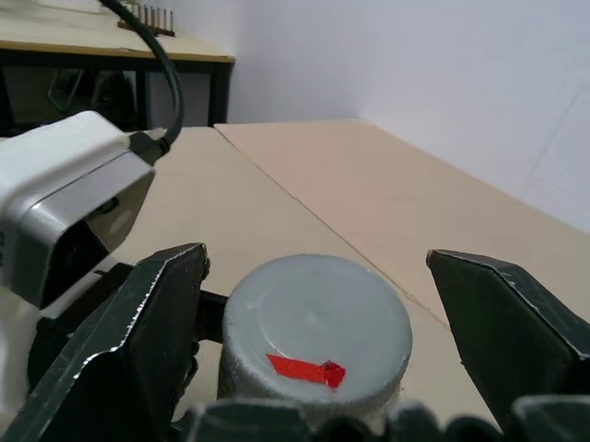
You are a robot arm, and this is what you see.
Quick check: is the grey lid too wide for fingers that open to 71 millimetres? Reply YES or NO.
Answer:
NO
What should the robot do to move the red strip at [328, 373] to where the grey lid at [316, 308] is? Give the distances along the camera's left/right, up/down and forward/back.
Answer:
Left: 1 millimetre; up: 10 millimetres; forward: 15 millimetres
